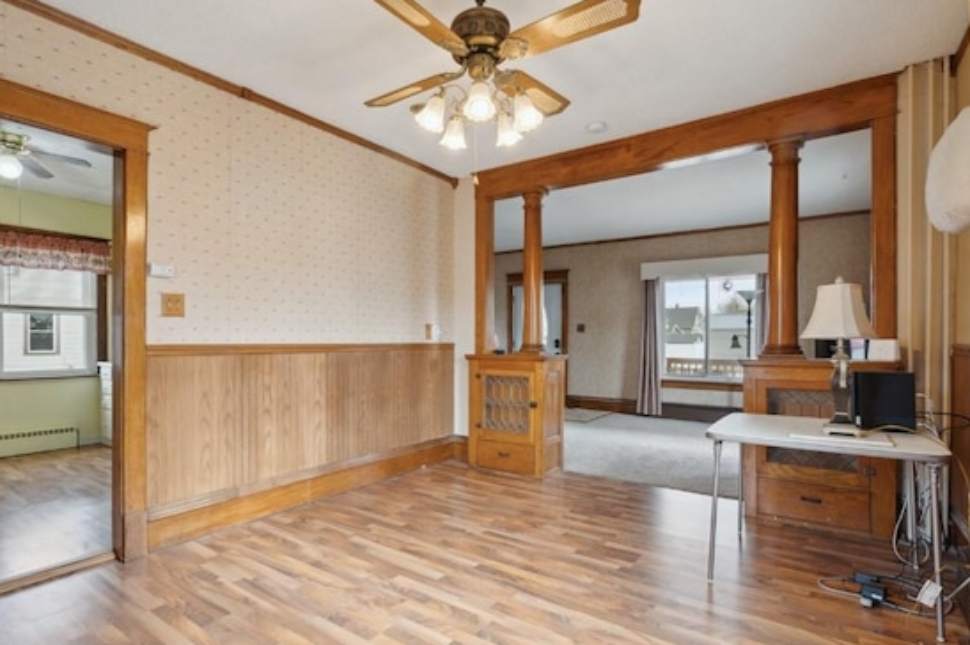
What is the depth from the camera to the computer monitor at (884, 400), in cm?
232.4
